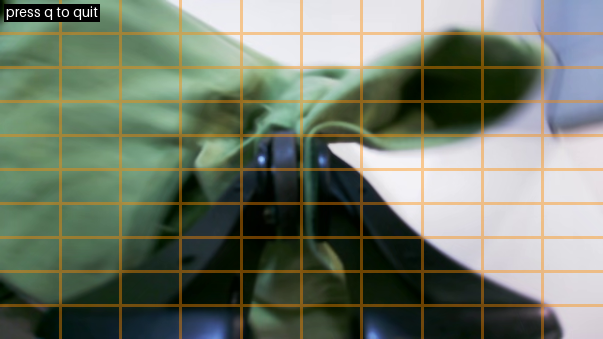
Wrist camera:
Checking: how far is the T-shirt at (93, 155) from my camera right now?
about 14 centimetres
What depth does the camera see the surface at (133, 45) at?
about 16 centimetres
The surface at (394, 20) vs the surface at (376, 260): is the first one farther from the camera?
yes
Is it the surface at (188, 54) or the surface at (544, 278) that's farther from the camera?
the surface at (544, 278)
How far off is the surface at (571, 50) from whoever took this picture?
about 33 centimetres
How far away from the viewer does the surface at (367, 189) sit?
about 8 centimetres
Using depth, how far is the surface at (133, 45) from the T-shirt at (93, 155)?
about 7 centimetres
